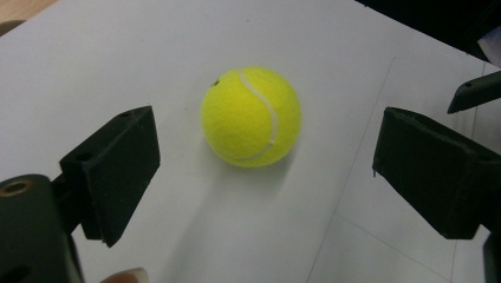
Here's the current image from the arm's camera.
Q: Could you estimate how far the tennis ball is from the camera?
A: 141 millimetres
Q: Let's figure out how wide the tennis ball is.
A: 60 millimetres
